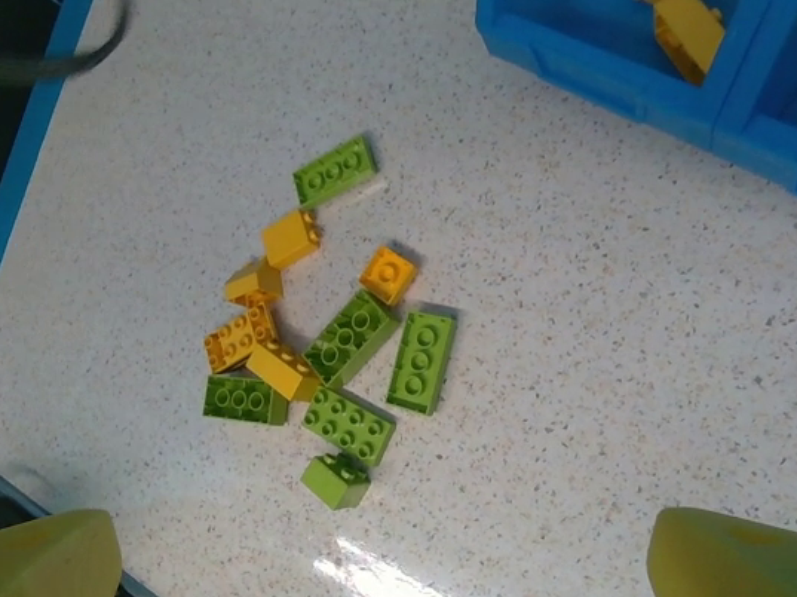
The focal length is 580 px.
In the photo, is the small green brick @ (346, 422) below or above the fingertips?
The small green brick @ (346, 422) appears above the fingertips in the photo.
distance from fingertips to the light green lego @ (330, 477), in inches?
roughly 11.2 inches
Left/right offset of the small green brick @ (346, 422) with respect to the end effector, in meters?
Something like 0.021 meters to the left.
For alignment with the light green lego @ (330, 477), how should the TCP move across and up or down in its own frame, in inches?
Go 1.2 inches to the left and 7.1 inches down.
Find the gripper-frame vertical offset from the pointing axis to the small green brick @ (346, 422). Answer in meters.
Shift 0.164 meters down.
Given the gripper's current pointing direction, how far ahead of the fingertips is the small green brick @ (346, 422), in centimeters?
Roughly 25.5 centimeters ahead of the tips.
